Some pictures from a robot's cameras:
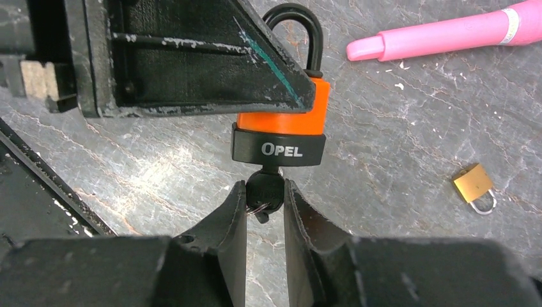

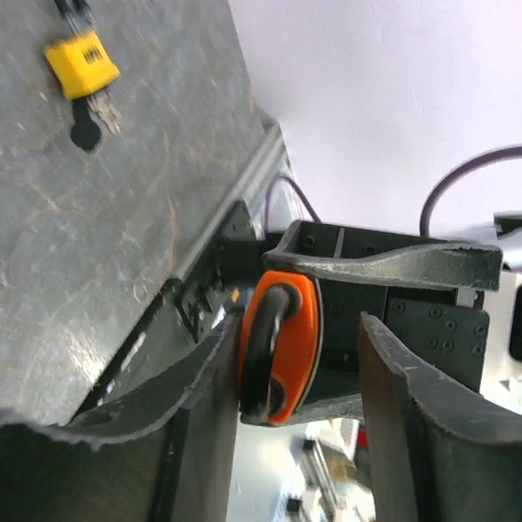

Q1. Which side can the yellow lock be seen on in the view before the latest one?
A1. right

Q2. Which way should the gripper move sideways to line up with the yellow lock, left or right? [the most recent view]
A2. left

